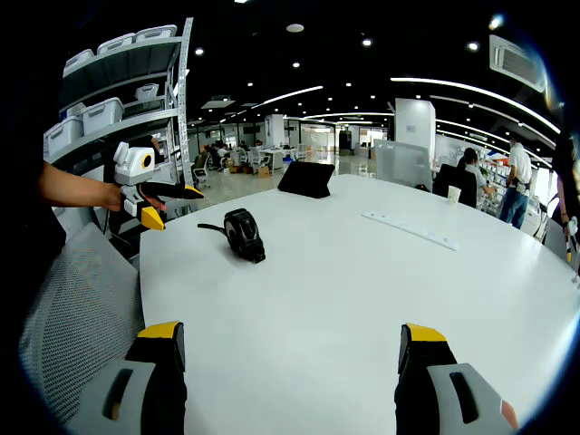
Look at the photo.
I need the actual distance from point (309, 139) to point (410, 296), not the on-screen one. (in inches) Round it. 211
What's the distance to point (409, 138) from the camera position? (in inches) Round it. 120
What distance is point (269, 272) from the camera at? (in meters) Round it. 0.31
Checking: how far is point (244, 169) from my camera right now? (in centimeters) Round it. 472
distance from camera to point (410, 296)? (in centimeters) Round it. 23
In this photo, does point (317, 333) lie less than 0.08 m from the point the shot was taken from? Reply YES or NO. NO.
